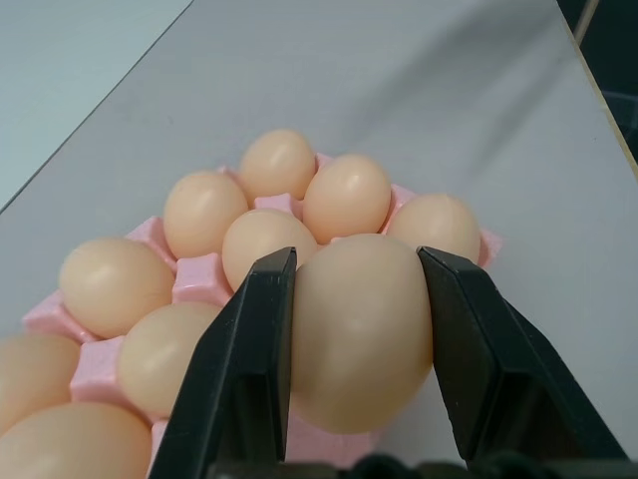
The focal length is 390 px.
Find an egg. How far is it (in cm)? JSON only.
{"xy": [362, 323], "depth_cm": 8.0}
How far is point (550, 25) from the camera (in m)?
0.318
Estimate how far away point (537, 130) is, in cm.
23.6
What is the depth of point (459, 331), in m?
0.074
